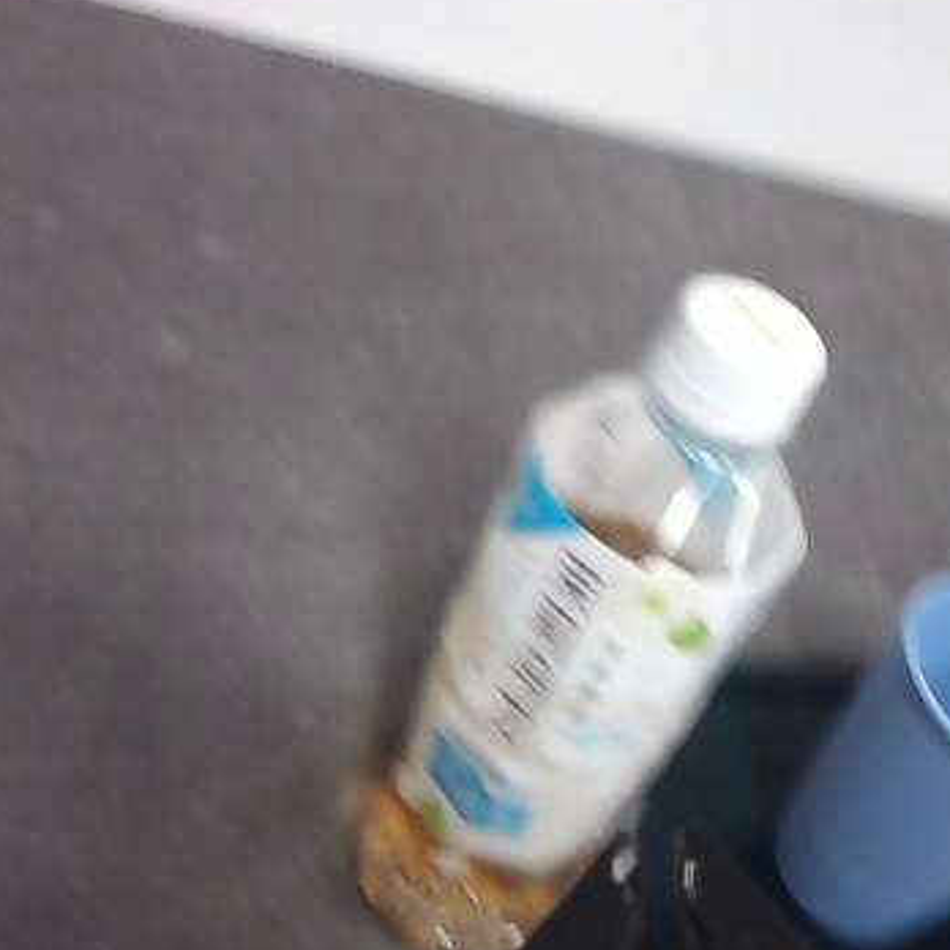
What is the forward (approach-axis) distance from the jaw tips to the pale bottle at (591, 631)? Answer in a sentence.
Depth-wise, along the approach, the pale bottle at (591, 631) lies in front of the fingers by 138 mm.

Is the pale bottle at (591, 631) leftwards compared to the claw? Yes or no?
yes

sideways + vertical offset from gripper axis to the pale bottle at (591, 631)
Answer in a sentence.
The alignment correction needed for the pale bottle at (591, 631) in the gripper's own frame is 16 mm to the left and 33 mm down.

